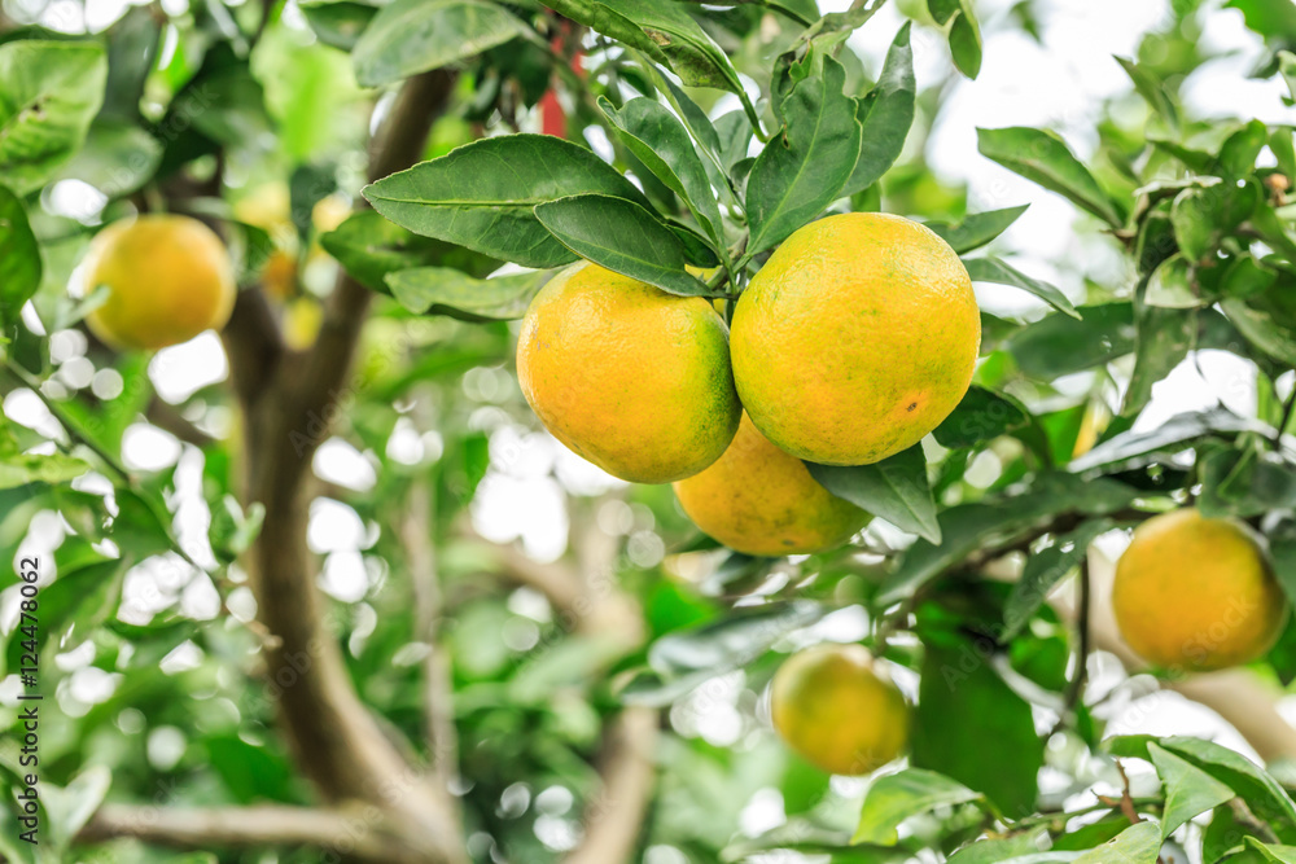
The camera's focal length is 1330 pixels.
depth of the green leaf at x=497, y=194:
38 centimeters
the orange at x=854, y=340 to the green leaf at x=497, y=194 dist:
11 centimeters
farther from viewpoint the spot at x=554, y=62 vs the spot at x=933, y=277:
the spot at x=554, y=62
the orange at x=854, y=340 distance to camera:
36 centimeters
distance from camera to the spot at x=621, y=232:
38 centimeters
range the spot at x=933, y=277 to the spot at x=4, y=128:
37 centimeters
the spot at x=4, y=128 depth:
52 centimeters
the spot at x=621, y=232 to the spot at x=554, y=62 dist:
18 centimeters
